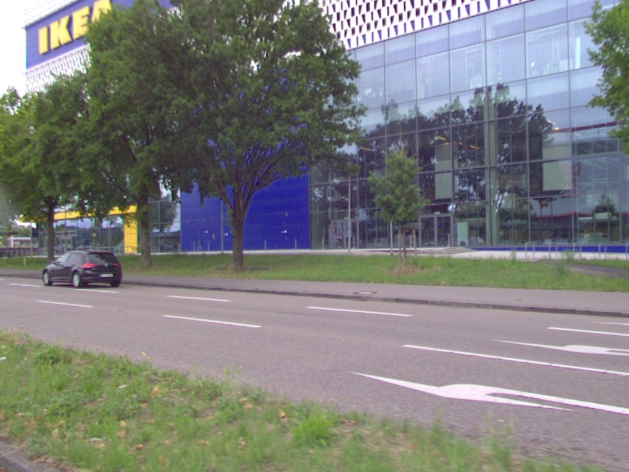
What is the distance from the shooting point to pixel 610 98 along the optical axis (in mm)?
20585

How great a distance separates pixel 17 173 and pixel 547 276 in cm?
3448

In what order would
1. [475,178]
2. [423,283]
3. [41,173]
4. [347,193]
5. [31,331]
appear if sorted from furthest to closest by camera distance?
[347,193] → [475,178] → [41,173] → [423,283] → [31,331]

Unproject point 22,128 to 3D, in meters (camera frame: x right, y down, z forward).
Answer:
(-19.70, -7.11, 41.44)

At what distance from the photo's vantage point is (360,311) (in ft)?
46.2

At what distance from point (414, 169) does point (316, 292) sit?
25.1ft

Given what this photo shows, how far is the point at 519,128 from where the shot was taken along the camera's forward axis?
52666 millimetres

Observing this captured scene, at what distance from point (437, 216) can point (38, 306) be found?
3054 cm

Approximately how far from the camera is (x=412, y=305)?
1634 cm

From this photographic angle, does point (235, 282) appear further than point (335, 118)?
No

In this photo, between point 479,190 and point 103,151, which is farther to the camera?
point 479,190

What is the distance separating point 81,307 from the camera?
14.9 metres

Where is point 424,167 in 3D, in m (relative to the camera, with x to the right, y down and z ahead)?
(4.41, -2.66, 23.79)

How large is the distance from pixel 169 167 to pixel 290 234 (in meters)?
16.2

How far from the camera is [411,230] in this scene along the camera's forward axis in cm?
2440

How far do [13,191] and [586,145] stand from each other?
37395mm

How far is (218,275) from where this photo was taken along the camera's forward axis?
30610mm

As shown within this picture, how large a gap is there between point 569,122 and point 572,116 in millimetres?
400

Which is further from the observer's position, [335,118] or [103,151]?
[103,151]

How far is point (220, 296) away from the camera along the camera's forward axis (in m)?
19.8

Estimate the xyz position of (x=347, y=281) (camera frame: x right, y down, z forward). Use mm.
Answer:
(1266, 1662, 22778)

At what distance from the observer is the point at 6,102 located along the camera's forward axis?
170ft

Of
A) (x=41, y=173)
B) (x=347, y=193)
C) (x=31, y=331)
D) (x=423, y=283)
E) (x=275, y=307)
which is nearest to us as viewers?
(x=31, y=331)
